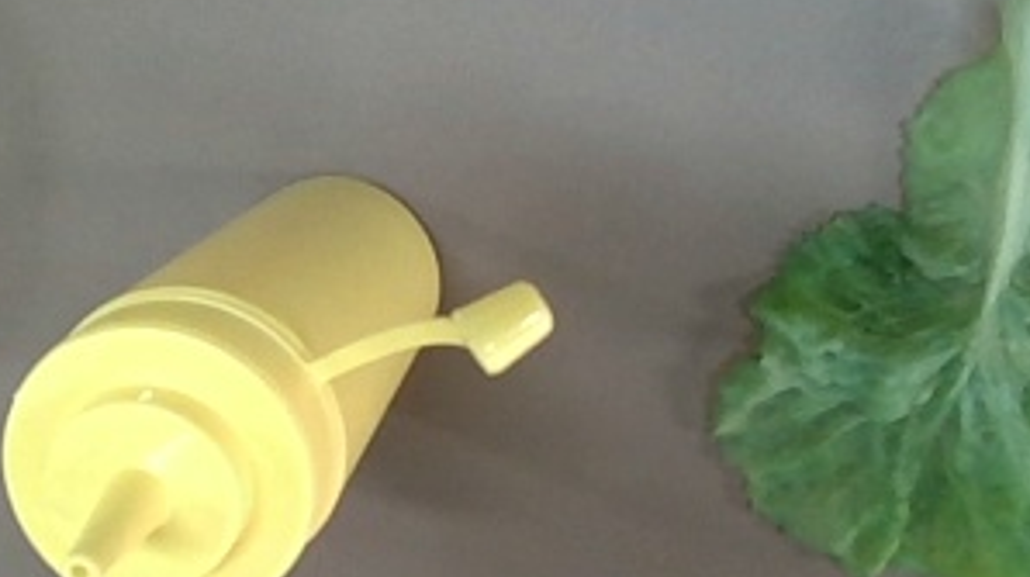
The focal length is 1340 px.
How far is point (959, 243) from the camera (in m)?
0.365
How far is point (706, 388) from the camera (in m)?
0.405
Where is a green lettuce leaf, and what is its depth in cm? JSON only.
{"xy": [938, 374], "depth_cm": 37.5}
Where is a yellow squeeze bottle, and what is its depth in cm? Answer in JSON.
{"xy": [188, 440], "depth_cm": 24.3}
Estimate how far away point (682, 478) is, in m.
0.416
